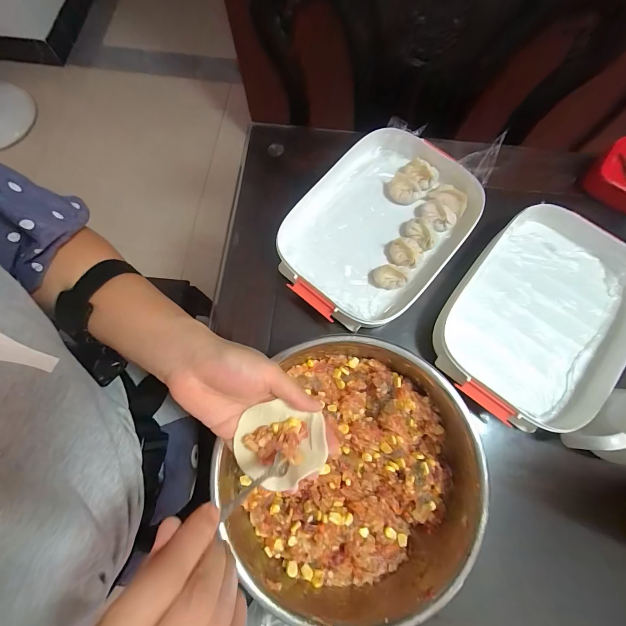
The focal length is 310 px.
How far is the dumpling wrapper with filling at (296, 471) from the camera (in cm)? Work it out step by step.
Opposite edges: (232, 446), (328, 446)
Physical size ≈ 8.1 cm
Size in the image = 328 - 232 = 96 px
Distance from the camera = focal length × physical size / size in the image = 310 × 8.1 / 96 = 26.2 cm
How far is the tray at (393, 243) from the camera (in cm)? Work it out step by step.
Opposite edges: (443, 151), (311, 305)
Physical size ≈ 30.0 cm
Size in the image = √((443 - 311)² + (305 - 151)²) = 203 px
Distance from the camera = focal length × physical size / size in the image = 310 × 30.0 / 203 = 45.8 cm
